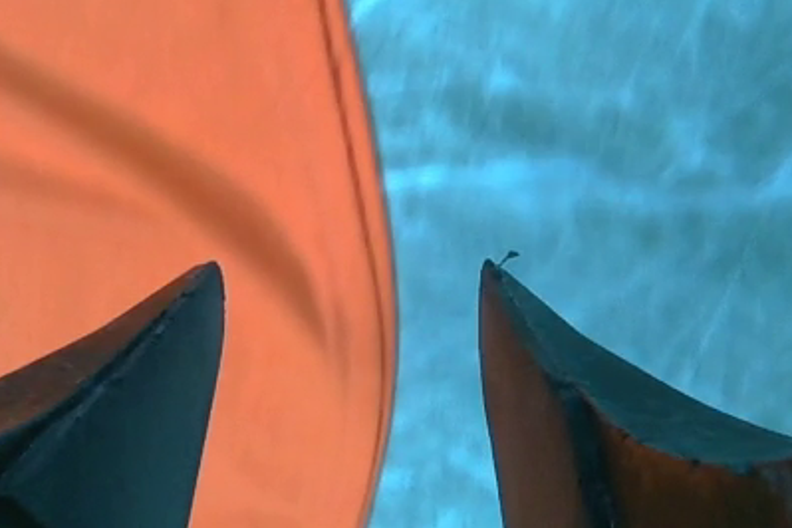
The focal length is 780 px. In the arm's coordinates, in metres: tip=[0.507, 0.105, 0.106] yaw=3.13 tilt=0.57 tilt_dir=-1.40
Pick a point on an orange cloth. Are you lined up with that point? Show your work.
Orange cloth: pixel (38, 56)
Going straight down, the gripper lands at: (394, 156)
Offset right in the image ≈ -0.109 m
Offset up in the image ≈ 0.028 m
Image right, in the arm's axes = (cos(yaw), sin(yaw)) = (cos(3.13), sin(3.13)) = (-1.000, 0.012)
Image up, in the arm's axes = (-sin(yaw), cos(yaw)) = (-0.012, -1.000)
Move = offset right · image right + offset up · image up = -0.109 · (-1.000, 0.012) + 0.028 · (-0.012, -1.000) = (0.109, -0.029) m
Target = tip + move = (0.507, 0.105) + (0.109, -0.029) = (0.616, 0.076) m
Distance to move = √(0.109² + (-0.029)²) = 0.113 m
Lined up (within 0.02 m)? 0.113 ≥ 0.02, so no
